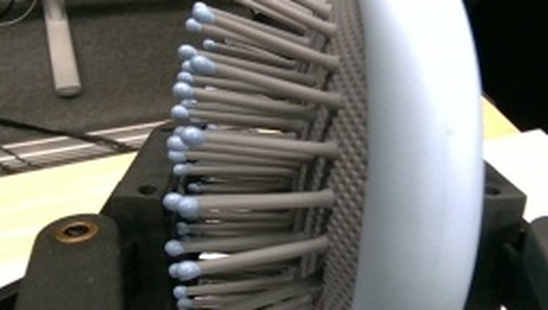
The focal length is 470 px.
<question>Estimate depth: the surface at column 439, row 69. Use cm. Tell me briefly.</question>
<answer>6.3 cm, roughly.</answer>
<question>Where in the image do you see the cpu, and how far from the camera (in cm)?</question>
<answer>I can't spot any cpu.</answer>
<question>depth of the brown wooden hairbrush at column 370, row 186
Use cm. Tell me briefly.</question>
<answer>I can't see the brown wooden hairbrush here.</answer>
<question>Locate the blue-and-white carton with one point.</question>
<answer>This image doesn't seem to have a blue-and-white carton in it.</answer>
